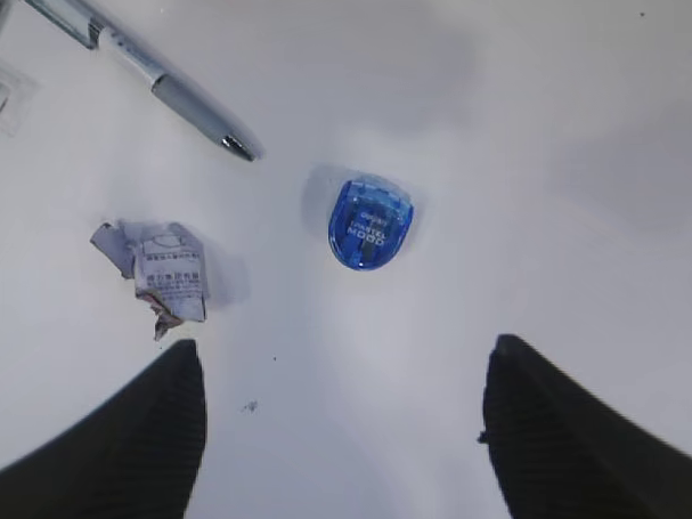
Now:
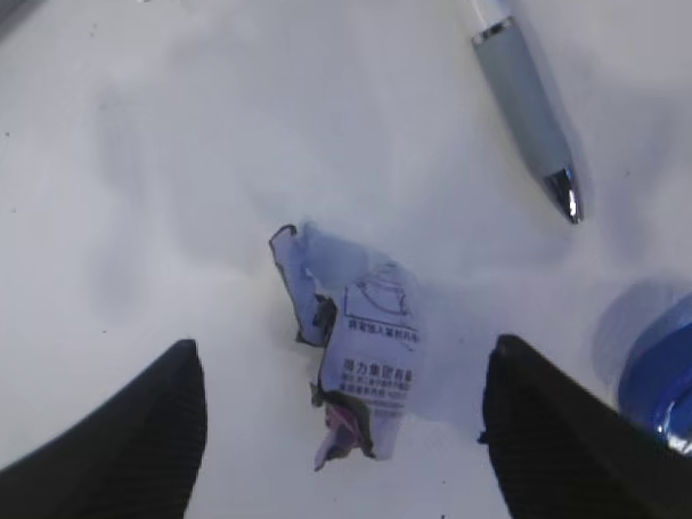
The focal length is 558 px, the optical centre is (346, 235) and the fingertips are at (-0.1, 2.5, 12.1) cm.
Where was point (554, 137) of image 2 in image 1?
[213, 120]
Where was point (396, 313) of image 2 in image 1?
[177, 246]
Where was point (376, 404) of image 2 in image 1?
[176, 293]
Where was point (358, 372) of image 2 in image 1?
[158, 280]
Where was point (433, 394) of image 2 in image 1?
[227, 285]
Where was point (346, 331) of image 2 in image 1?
[145, 262]
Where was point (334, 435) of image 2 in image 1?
[159, 316]
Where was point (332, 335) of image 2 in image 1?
[135, 267]
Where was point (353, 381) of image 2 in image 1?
[156, 285]
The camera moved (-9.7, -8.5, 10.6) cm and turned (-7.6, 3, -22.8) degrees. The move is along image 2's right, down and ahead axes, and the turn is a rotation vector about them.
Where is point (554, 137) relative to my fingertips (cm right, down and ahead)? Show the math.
In image 1: (213, 120)
Lens distortion: small
Without the rotation = (213, 120) rotated by (7.6, -3, 22.8) degrees = (249, -12)
Parallax in x = 249 - 554 = -305 px
Pixels from centre = 249 - 346 = -97 px
Depth = (focal length × move right - pixels from centre × move ahead) / parallax = (558 × (-9.7) - (-97) × 10.6) / (-305) = (-5412.6 - (-1028.2)) / (-305) = -4384.4 / (-305) = 14.4 cm
Right of the camera = (x - centre x) × depth / focal length = (554 - 346) × 14.4 / 558 = 5.4 cm
Down from the camera = (y - centre y) × depth / focal length = (137 - 235) × 14.4 / 558 = -2.5 cm
Offset = (right, down, depth) - fingertips = (5.4, -2.5, 14.4) - (-0.1, 2.5, 12.1) = (5.5, -5.0, 2.3) cm
Is that point where the fingertips would close? no
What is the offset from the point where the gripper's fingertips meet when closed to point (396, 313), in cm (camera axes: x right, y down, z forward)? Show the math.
In image 1: (177, 246)
Lens distortion: small
Without the rotation = (177, 246) rotated by (7.6, -3, 22.8) degrees = (167, 99)
Parallax in x = 167 - 396 = -229 px
Pixels from centre = 167 - 346 = -179 px
Depth = (focal length × move right - pixels from centre × move ahead) / parallax = (558 × (-9.7) - (-179) × 10.6) / (-229) = (-5412.6 - (-1897.4)) / (-229) = -3515.2 / (-229) = 15.4 cm
Right of the camera = (x - centre x) × depth / focal length = (396 - 346) × 15.4 / 558 = 1.4 cm
Down from the camera = (y - centre y) × depth / focal length = (313 - 235) × 15.4 / 558 = 2.2 cm
Offset = (right, down, depth) - fingertips = (1.4, 2.2, 15.4) - (-0.1, 2.5, 12.1) = (1.5, -0.3, 3.3) cm
Is that point where the fingertips would close? no
